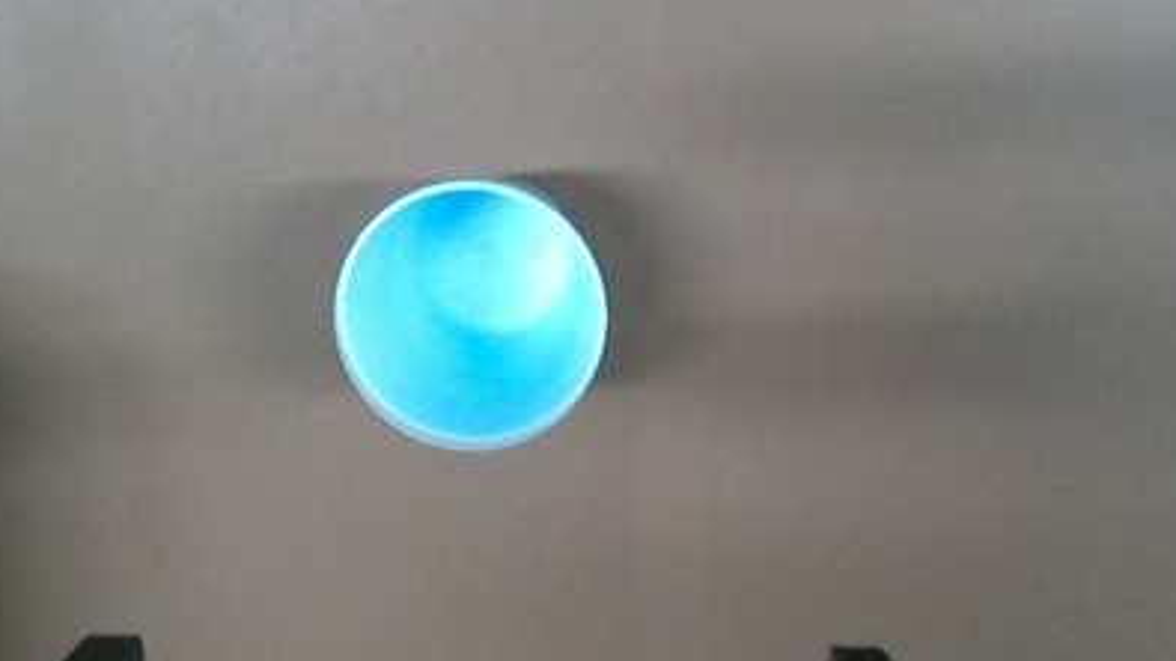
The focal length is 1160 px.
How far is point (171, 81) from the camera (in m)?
0.398
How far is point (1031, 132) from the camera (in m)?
0.392
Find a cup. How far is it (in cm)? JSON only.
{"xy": [468, 305], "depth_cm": 40.6}
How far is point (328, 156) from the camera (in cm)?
40.2
